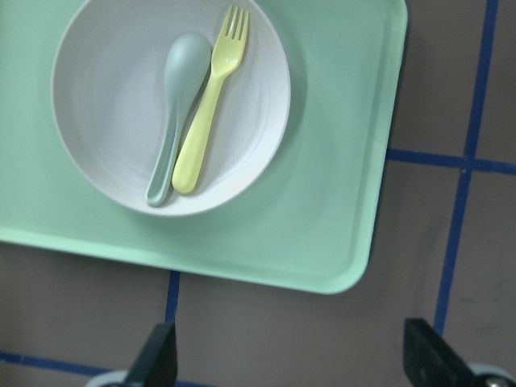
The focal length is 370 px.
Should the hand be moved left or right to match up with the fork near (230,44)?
left

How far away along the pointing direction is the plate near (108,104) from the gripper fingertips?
about 0.18 m

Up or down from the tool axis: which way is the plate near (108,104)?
up

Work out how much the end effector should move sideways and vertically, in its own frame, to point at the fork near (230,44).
left by 0.04 m, up by 0.17 m

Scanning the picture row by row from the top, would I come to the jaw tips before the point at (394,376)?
yes

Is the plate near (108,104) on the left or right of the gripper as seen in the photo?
left

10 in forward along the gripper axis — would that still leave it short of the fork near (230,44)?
no

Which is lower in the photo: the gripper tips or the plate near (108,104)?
the gripper tips

